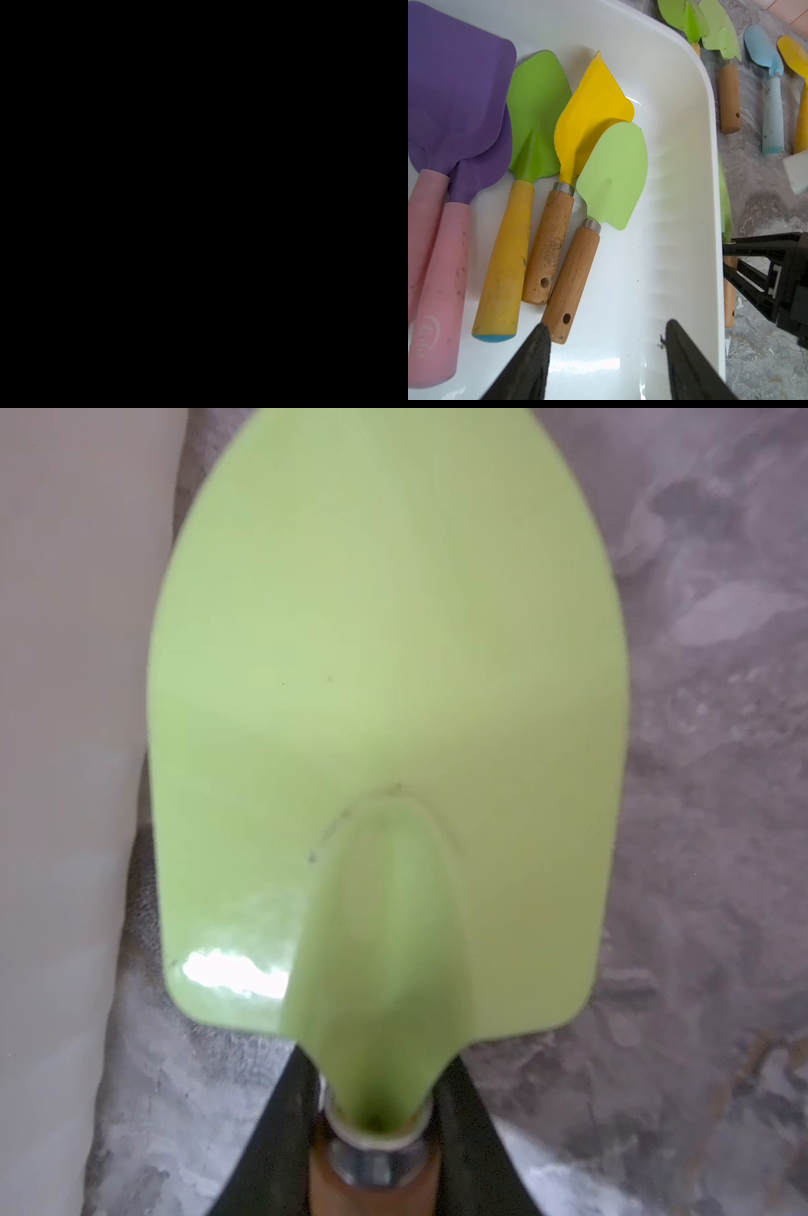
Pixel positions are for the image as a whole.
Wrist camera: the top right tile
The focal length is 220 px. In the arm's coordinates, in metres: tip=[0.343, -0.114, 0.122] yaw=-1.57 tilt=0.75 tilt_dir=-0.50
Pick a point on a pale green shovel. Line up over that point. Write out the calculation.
Pale green shovel: at (613, 173)
Going straight down, the gripper lands at: (566, 296)
Gap right in the image ≈ 0.040 m
Gap up in the image ≈ 0.093 m
Image right, in the arm's axes = (cos(yaw), sin(yaw)) = (cos(-1.57), sin(-1.57)) = (0.001, -1.000)
Image up, in the arm's axes = (-sin(yaw), cos(yaw)) = (1.000, 0.001)
Move = gap right × image right + gap up × image up = 0.040 × (0.001, -1.000) + 0.093 × (1.000, 0.001) = (0.093, -0.040) m
Target = tip + move = (0.343, -0.114) + (0.093, -0.040) = (0.436, -0.154) m
Distance to move = √(0.093² + (-0.040)²) = 0.101 m
Lined up to begin with (within 0.02 m)? 0.101 ≥ 0.02, so no
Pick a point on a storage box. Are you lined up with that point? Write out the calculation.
Storage box: at (714, 173)
Going straight down, the gripper lands at: (566, 296)
Gap right in the image ≈ 0.108 m
Gap up in the image ≈ 0.088 m
Image right, in the arm's axes = (cos(yaw), sin(yaw)) = (cos(-1.57), sin(-1.57)) = (0.001, -1.000)
Image up, in the arm's axes = (-sin(yaw), cos(yaw)) = (1.000, 0.001)
Move = gap right × image right + gap up × image up = 0.108 × (0.001, -1.000) + 0.088 × (1.000, 0.001) = (0.088, -0.108) m
Target = tip + move = (0.343, -0.114) + (0.088, -0.108) = (0.431, -0.222) m
Distance to move = √(0.088² + (-0.108)²) = 0.139 m
Lined up (within 0.02 m)? 0.139 ≥ 0.02, so no
